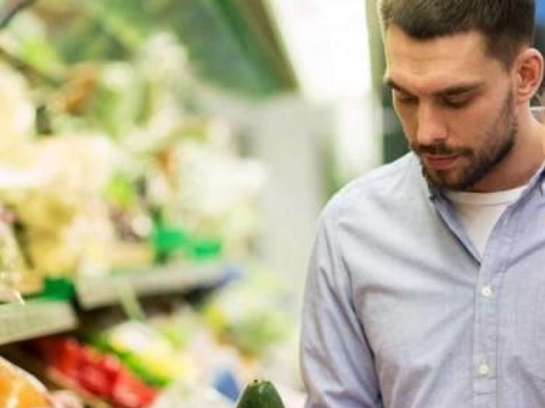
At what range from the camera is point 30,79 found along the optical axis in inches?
208

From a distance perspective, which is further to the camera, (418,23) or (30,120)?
(30,120)

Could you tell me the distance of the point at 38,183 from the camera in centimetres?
396

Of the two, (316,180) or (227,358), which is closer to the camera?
(227,358)

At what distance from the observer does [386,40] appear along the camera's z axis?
256 cm

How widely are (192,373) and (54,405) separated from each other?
1.63 meters

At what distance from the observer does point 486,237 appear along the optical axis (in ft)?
8.72

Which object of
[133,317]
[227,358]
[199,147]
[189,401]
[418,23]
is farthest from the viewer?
[199,147]

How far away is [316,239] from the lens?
2.81m

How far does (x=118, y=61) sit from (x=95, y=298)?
7.66ft

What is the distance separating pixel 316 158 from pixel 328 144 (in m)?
0.11

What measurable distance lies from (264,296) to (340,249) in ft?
12.2

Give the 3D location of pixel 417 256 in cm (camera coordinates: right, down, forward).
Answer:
(22, 8, 269)

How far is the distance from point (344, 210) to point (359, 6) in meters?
1.66

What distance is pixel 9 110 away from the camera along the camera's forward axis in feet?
13.5

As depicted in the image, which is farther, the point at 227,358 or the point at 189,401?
the point at 227,358

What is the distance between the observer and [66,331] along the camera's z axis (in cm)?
432

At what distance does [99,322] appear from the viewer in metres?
4.73

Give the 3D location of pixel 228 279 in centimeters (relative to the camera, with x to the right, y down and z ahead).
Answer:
(-17, 29, 679)

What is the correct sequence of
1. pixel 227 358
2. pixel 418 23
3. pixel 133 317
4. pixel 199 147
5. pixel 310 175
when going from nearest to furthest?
1. pixel 418 23
2. pixel 133 317
3. pixel 227 358
4. pixel 199 147
5. pixel 310 175

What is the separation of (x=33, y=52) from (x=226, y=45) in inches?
40.7

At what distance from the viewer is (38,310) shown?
3.17 metres

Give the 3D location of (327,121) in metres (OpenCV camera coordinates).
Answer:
(0.30, -0.45, 9.66)
